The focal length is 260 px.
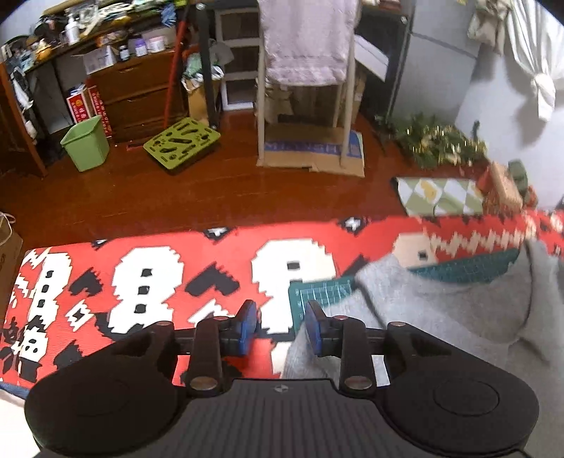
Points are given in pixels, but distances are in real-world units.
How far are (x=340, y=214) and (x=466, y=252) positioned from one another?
2.367ft

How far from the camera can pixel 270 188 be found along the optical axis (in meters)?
1.014

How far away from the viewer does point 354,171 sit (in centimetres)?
107.5

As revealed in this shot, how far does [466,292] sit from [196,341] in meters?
0.226

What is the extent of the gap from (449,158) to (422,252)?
127.6cm

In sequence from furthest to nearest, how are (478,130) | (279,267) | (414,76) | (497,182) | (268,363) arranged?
(478,130), (414,76), (497,182), (279,267), (268,363)

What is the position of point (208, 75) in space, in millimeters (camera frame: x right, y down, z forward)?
(-339, -777, 980)

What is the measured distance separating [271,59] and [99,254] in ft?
2.605

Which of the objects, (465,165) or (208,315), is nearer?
(208,315)

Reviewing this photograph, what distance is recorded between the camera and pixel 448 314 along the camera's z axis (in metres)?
0.181

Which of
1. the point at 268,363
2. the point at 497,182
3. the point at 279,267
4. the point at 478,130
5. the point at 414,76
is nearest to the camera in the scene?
the point at 268,363

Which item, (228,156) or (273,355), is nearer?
(273,355)

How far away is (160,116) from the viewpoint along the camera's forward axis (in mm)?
1168

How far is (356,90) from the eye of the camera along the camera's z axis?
1.195m

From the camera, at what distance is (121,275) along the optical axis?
206mm

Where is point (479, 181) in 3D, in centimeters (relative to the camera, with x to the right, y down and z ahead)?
(100.0, -32.8, 103.3)

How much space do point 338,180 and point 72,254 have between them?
0.992 m

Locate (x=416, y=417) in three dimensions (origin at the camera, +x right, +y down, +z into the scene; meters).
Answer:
(0.030, 0.039, 0.044)

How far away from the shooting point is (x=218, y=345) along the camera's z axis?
0.268 feet

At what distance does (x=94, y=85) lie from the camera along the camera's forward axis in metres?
0.969

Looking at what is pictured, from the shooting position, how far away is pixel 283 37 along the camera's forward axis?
62.5 centimetres

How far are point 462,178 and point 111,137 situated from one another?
199.7cm
